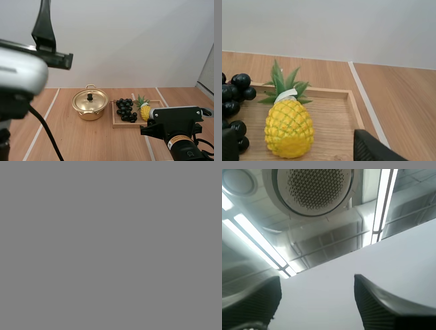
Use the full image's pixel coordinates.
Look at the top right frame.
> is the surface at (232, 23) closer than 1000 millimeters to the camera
yes
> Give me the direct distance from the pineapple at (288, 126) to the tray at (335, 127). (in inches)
Estimated: 4.1 inches.
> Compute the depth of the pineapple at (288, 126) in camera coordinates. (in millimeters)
Roughly 223 millimeters from the viewpoint.
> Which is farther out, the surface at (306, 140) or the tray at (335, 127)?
The tray at (335, 127) lies farther out.
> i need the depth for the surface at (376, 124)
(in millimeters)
It's 343 millimeters away.
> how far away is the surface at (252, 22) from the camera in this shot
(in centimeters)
The surface at (252, 22) sits about 43.7 centimeters away.
